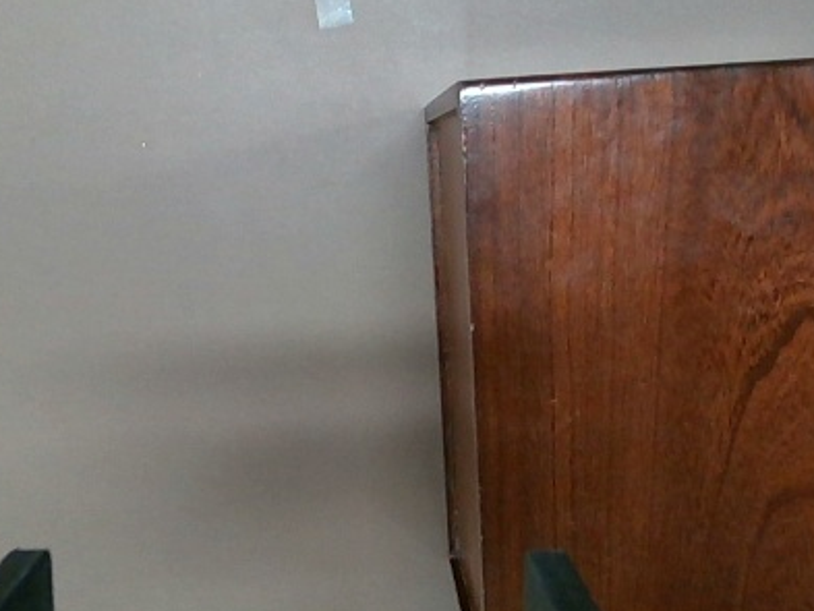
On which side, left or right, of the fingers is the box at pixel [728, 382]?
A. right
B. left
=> A
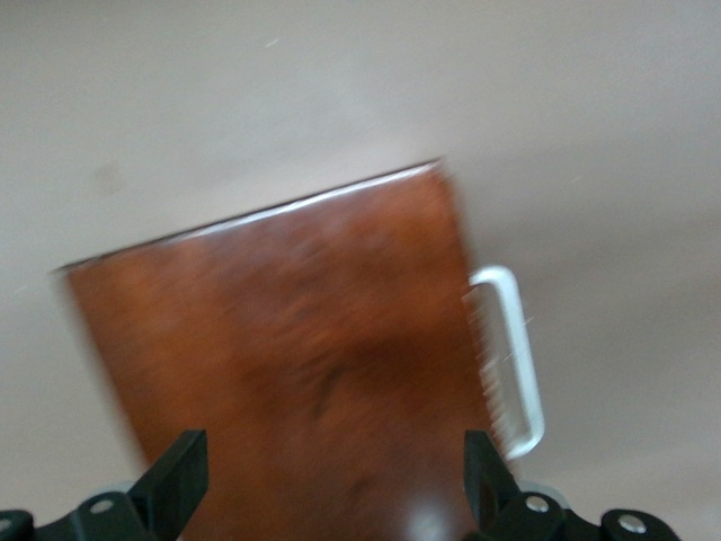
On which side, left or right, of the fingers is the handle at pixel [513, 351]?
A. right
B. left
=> A
